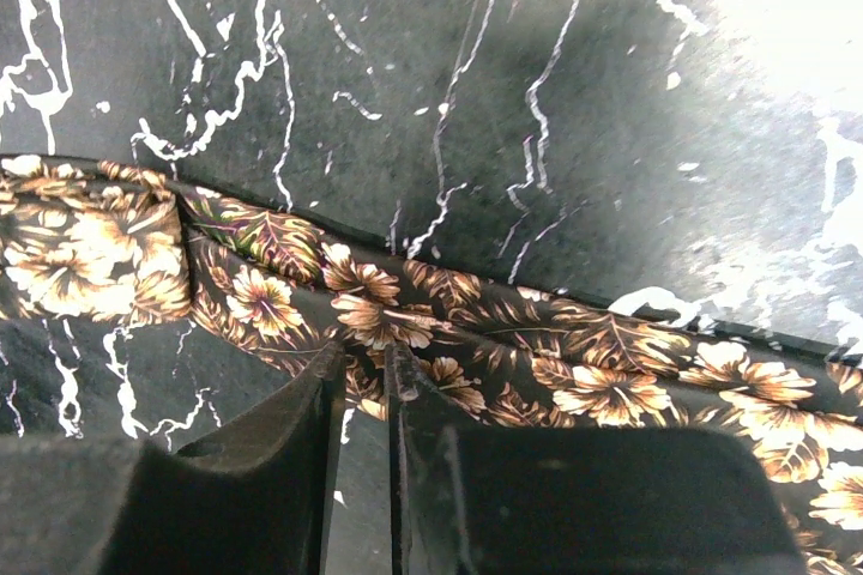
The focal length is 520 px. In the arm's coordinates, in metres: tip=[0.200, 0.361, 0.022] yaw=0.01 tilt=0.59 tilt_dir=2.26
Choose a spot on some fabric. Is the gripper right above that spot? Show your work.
Fabric: at (101, 242)
Spot straight below the gripper: (361, 354)
Error right in the image ≈ -0.065 m
Error up in the image ≈ 0.033 m
Image right, in the arm's axes = (cos(yaw), sin(yaw)) = (cos(0.01), sin(0.01)) = (1.000, 0.010)
Image up, in the arm's axes = (-sin(yaw), cos(yaw)) = (-0.010, 1.000)
Move = error right × image right + error up × image up = -0.065 × (1.000, 0.010) + 0.033 × (-0.010, 1.000) = (-0.065, 0.032) m
Target = tip + move = (0.200, 0.361) + (-0.065, 0.032) = (0.135, 0.393) m
Distance to move = √((-0.065)² + 0.032²) = 0.072 m
Lined up (within 0.02 m)? 0.072 ≥ 0.02, so no
